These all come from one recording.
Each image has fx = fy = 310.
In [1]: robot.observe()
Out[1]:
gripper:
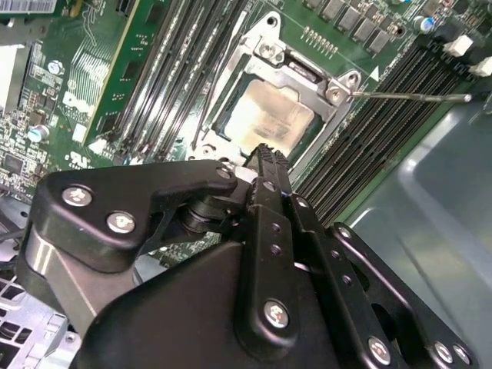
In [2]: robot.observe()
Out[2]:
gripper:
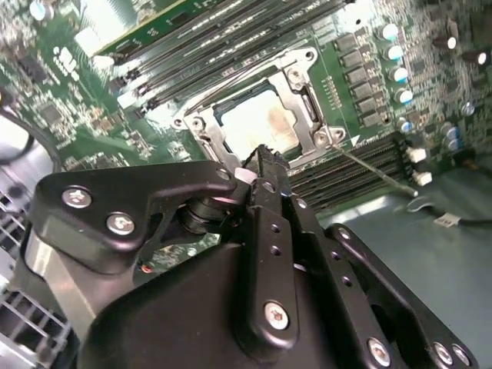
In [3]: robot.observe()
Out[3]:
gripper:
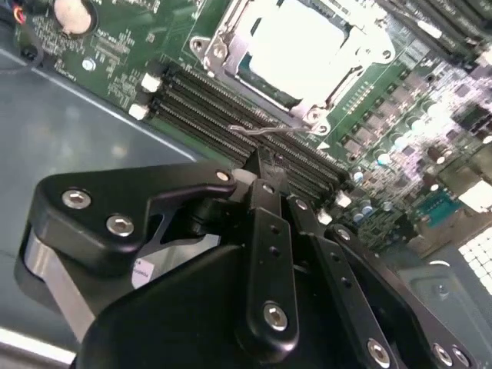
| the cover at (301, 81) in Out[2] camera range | 18.8 cm |
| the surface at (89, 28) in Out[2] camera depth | 17.8 cm |
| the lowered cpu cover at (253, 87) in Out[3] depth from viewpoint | 18.5 cm |
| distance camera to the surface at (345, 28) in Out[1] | 15.6 cm |
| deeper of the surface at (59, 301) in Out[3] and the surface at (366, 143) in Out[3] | The surface at (366, 143) in Out[3] |
